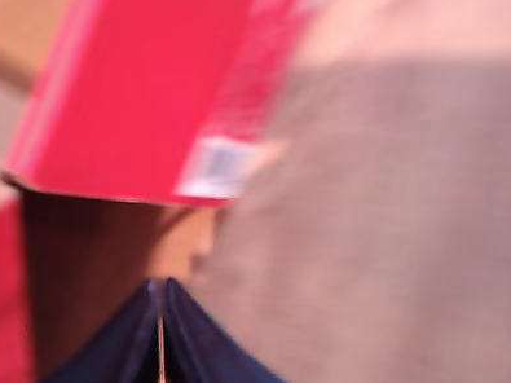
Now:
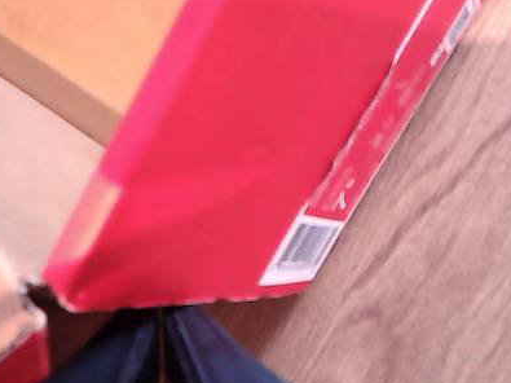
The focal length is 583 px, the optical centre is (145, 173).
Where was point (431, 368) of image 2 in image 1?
[316, 245]
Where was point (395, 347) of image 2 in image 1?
[289, 233]
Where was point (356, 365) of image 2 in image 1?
[260, 252]
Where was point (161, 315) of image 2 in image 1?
on the gripper
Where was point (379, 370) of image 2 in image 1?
[278, 254]
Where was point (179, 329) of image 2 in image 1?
on the gripper
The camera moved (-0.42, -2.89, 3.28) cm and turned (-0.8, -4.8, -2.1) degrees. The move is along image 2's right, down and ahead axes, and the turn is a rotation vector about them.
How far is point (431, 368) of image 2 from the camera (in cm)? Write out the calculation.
Same point in image 1: (316, 245)
Lens distortion: small
Without the rotation = (316, 245) rotated by (0.8, 4.8, 2.1) degrees = (367, 246)
Disparity in y = 246 - 368 = -122 px
Pixels from centre = 246 - 173 = 73 px
Depth = (focal length * move down - pixels from centre * move ahead) / disparity = (583 * (-2.89) - 73 * 3.28) / (-122) = (-1684.87 - 239.44) / (-122) = -1924.31 / (-122) = 15.8 cm
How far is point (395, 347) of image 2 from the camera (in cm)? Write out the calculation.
Same point in image 1: (289, 233)
Lens distortion: small
Without the rotation = (289, 233) rotated by (0.8, 4.8, 2.1) degrees = (340, 232)
Disparity in y = 232 - 347 = -115 px
Pixels from centre = 232 - 173 = 59 px
Depth = (focal length * move down - pixels from centre * move ahead) / disparity = (583 * (-2.89) - 59 * 3.28) / (-115) = (-1684.87 - 193.52) / (-115) = -1878.39 / (-115) = 16.3 cm
